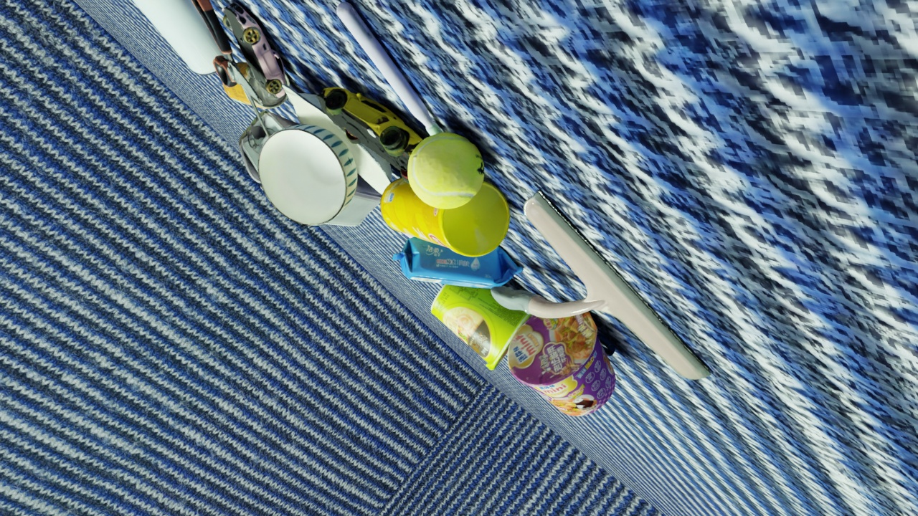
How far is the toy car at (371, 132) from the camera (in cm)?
66.3
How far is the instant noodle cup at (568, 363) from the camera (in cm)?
77.7
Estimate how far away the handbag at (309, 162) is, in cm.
93.3
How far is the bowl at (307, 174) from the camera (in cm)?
77.2
